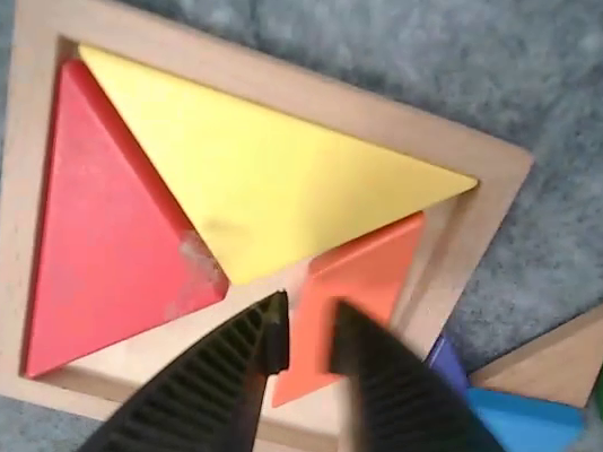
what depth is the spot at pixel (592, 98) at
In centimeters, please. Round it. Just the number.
12
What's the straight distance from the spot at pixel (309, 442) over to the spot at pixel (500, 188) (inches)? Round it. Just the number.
4
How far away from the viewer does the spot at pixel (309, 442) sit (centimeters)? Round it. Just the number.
17
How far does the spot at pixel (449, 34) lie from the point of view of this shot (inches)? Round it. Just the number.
5
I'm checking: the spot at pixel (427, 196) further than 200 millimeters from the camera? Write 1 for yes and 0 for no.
0
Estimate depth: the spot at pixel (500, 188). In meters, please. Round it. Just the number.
0.13
